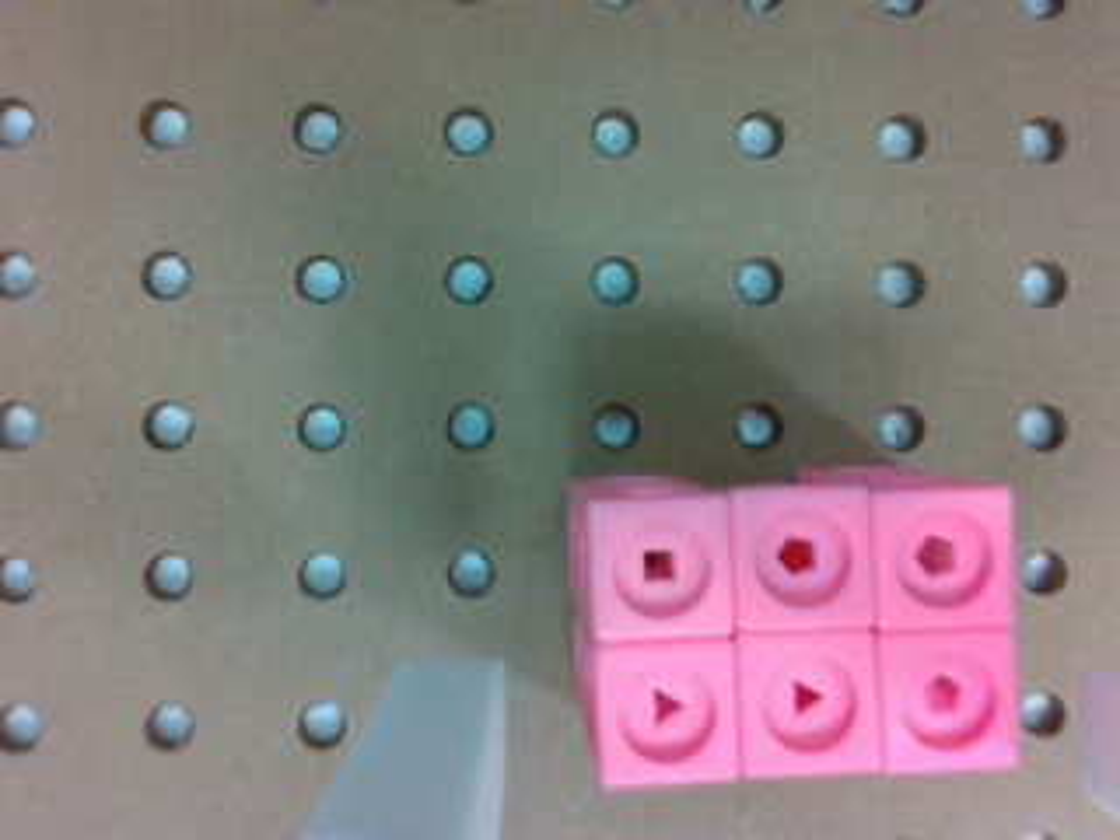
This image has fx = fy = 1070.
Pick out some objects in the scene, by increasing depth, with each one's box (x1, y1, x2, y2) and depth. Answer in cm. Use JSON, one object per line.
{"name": "pink plastic cube block", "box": [578, 630, 738, 788], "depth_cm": 15.1}
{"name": "pink plastic cube block", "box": [735, 630, 882, 777], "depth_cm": 15.1}
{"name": "pink plastic cube block", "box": [798, 469, 1015, 630], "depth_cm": 15.3}
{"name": "pink plastic cube block", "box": [878, 630, 1018, 774], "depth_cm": 15.4}
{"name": "pink plastic cube block", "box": [732, 486, 875, 630], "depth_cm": 15.4}
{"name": "pink plastic cube block", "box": [570, 476, 732, 640], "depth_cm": 16.1}

